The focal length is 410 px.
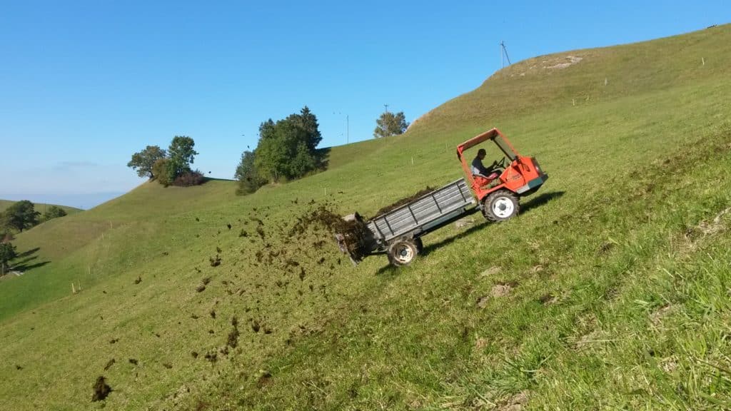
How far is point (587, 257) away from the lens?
766cm

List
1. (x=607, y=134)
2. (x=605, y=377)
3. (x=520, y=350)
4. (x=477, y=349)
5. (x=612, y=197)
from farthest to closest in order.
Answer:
(x=607, y=134)
(x=612, y=197)
(x=477, y=349)
(x=520, y=350)
(x=605, y=377)

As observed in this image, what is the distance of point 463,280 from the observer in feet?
32.9

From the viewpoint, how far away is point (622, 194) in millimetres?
11664

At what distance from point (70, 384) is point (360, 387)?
1670 cm

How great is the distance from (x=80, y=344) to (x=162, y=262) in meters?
13.7

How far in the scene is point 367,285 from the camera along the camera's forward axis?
562 inches

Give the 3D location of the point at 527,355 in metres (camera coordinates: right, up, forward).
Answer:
(1.93, -1.79, 4.93)

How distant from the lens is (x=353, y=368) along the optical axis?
8.05 m

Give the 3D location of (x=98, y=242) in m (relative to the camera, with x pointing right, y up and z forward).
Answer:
(-30.60, -4.29, 47.34)

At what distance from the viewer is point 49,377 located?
19250 millimetres

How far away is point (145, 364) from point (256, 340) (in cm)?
593

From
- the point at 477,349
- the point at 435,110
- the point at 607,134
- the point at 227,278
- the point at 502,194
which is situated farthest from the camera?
the point at 435,110

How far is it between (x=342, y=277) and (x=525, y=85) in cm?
7017

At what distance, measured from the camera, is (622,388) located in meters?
3.39

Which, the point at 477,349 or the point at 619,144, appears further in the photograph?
the point at 619,144

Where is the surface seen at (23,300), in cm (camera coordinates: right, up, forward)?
(-3385, -937, 4100)

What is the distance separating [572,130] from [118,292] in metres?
38.7

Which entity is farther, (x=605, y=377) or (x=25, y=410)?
(x=25, y=410)

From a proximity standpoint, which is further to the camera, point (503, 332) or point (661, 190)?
point (661, 190)

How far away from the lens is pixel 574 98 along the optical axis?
60625 mm

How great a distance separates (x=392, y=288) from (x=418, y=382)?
237 inches

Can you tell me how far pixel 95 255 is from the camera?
44469mm
